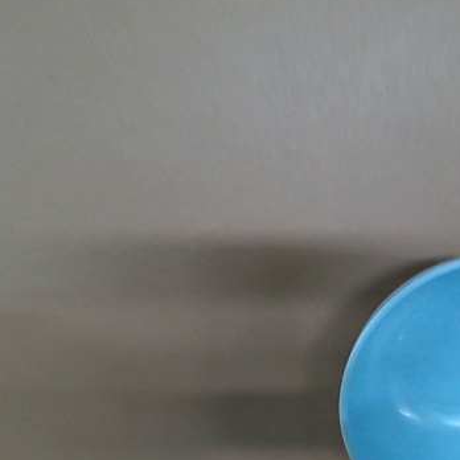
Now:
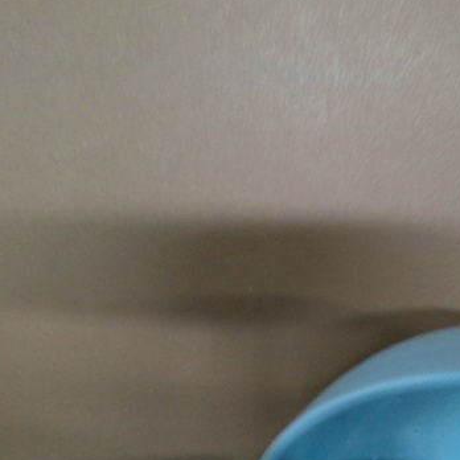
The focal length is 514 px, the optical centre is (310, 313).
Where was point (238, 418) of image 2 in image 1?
[296, 379]
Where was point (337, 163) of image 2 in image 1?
[346, 232]
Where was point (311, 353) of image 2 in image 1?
[337, 337]
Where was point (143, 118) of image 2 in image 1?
[239, 214]
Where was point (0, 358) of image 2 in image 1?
[157, 352]
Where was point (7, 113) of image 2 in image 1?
[165, 216]
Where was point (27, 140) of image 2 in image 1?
[175, 230]
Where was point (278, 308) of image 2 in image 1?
[317, 313]
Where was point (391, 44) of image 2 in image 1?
[371, 169]
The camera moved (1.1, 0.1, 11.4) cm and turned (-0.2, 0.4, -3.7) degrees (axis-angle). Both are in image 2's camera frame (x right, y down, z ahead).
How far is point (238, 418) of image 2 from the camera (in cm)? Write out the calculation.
Same point in image 1: (296, 379)
Lens distortion: small
With the camera's turn undone = (296, 379) rotated by (0.2, -0.4, 3.7) degrees = (288, 376)
Disparity in x = 288 - 238 = 50 px
Pixels from centre = 288 - 310 = -22 px
Depth = (focal length × move right - pixels from centre × move ahead) / disparity = (514 × 1.1 - (-22) × 11.4) / 50 = (565.4 - (-250.8)) / 50 = 816.2 / 50 = 16.3 cm
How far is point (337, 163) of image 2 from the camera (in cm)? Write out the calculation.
Same point in image 1: (346, 232)
Lens distortion: small
With the camera's turn undone = (346, 232) rotated by (0.2, -0.4, 3.7) degrees = (348, 233)
Disparity in y = 233 - 163 = 70 px
Pixels from centre = 233 - 313 = -80 px
Depth = (focal length × move down - pixels from centre × move ahead) / disparity = (514 × 0.1 - (-80) × 11.4) / 70 = (51.4 - (-912)) / 70 = 963.4 / 70 = 13.8 cm
